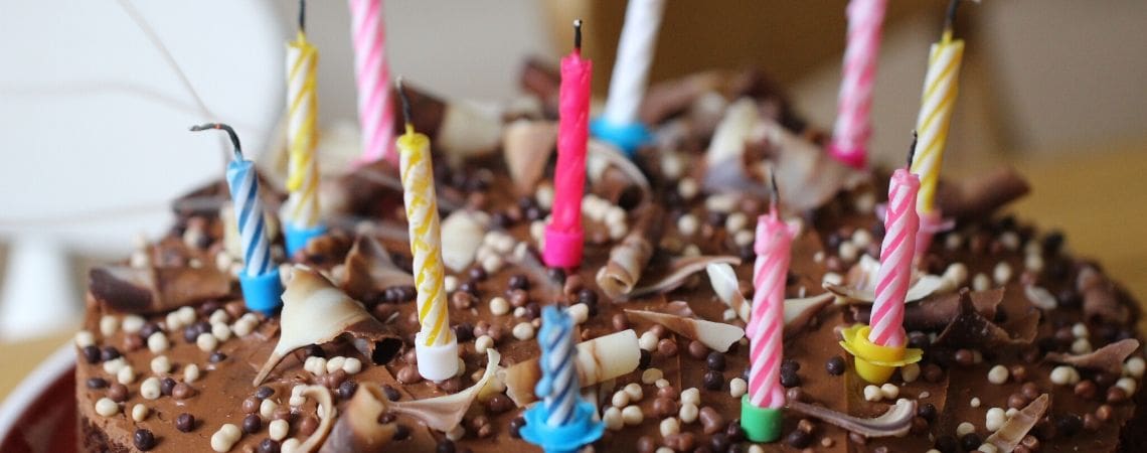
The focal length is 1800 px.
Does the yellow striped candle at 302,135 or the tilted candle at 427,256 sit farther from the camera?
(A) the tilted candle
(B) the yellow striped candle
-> B
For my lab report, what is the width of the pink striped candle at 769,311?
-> 0.5 centimeters
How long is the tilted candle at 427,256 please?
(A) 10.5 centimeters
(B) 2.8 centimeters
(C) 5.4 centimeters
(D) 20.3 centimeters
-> C
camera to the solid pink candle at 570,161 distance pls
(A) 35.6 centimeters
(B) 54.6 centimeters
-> A
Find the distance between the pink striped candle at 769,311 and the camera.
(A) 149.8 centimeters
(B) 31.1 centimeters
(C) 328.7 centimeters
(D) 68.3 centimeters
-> B
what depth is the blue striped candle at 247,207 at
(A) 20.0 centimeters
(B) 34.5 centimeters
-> B
